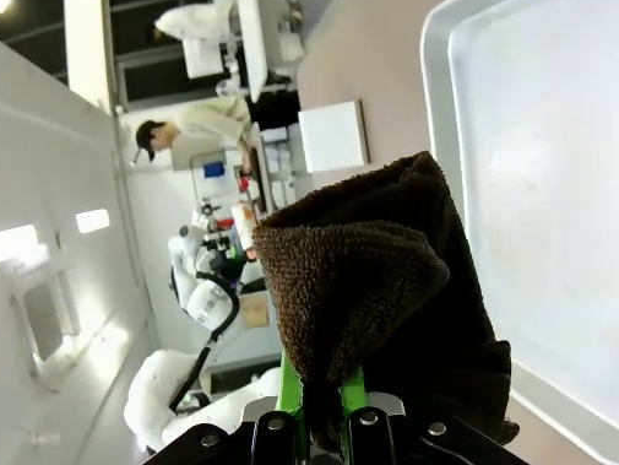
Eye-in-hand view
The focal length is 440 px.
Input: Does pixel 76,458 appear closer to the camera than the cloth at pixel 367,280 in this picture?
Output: No.
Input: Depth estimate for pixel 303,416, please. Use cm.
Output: Approx. 11.0 centimeters.
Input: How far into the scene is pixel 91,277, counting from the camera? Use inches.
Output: Approx. 163.2 inches.
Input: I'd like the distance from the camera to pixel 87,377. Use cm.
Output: Approx. 344.3 centimeters.
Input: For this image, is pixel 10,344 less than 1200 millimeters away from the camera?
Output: No.
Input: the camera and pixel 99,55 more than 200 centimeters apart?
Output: Yes.
